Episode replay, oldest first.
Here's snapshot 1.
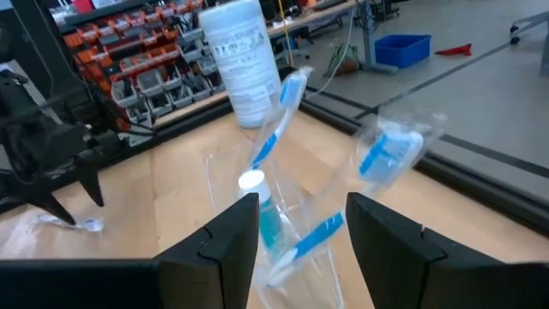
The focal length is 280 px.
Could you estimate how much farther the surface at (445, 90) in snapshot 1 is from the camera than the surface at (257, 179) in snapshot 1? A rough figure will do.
196 centimetres
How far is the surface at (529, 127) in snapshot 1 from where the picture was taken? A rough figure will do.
156 centimetres
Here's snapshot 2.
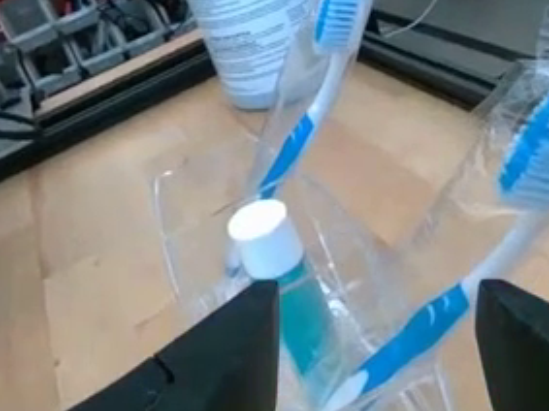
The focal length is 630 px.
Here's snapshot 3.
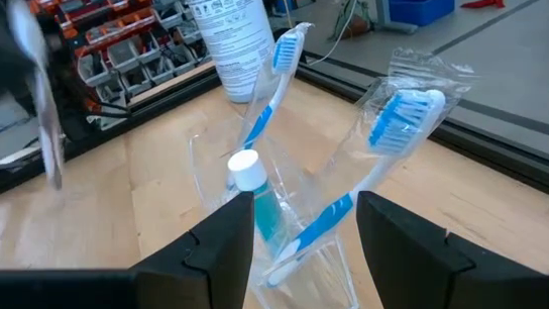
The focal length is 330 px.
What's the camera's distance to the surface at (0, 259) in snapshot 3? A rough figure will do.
38 centimetres
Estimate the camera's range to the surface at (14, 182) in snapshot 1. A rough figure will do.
33 centimetres
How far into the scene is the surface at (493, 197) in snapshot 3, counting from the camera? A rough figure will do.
25 centimetres
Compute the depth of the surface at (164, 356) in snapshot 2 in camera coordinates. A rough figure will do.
8 centimetres
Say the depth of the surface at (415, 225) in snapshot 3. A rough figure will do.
8 centimetres
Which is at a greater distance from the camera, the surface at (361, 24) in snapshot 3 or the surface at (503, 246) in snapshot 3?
the surface at (361, 24) in snapshot 3
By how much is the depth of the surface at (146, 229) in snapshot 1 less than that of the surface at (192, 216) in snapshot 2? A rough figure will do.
6 centimetres
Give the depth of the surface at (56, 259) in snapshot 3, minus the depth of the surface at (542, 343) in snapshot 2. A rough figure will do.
27 centimetres
